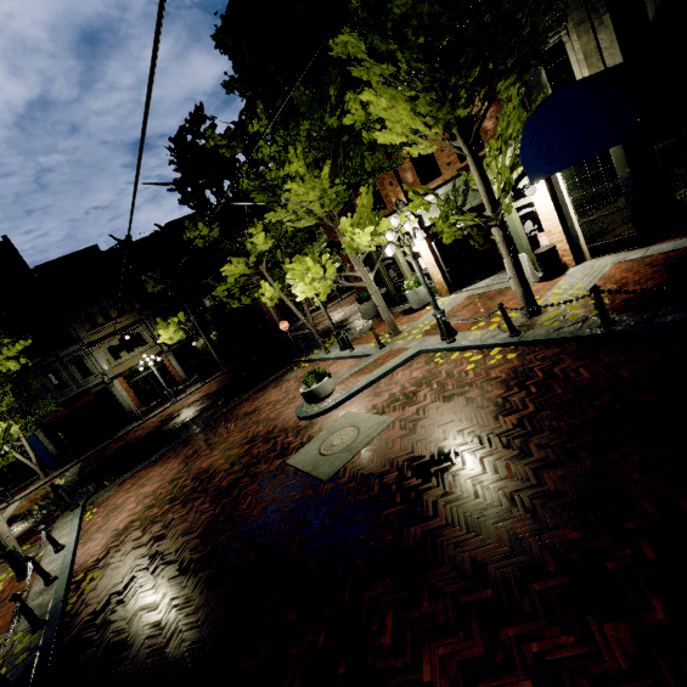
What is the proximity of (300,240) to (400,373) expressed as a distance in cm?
959

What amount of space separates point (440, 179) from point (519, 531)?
38.8 ft

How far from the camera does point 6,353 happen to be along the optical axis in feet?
39.2

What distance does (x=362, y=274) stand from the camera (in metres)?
13.4

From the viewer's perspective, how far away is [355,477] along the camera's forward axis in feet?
23.5

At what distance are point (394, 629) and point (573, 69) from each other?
1212cm

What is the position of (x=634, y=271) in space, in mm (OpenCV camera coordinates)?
(6849, -1683, 8841)

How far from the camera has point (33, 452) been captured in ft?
79.1

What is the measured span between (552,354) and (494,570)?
4.84 meters

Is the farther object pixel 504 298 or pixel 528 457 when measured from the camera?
pixel 504 298

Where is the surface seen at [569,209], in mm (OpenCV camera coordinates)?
(6435, -3792, 10751)

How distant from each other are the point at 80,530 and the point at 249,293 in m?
11.4

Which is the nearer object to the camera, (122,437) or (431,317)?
(431,317)

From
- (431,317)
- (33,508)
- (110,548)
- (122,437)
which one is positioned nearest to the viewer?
(110,548)

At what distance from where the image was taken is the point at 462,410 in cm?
737

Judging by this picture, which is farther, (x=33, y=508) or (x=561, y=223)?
(x=33, y=508)

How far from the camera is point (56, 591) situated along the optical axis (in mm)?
8810

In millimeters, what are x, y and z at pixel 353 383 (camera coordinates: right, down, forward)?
(314, 1208, 11656)

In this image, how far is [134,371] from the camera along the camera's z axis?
2994 centimetres

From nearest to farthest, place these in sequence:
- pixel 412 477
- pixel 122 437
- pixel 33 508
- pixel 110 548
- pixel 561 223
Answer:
pixel 412 477, pixel 110 548, pixel 561 223, pixel 33 508, pixel 122 437

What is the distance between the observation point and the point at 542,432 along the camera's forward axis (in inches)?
223

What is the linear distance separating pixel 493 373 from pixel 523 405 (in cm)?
161

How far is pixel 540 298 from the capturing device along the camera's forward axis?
1030 cm
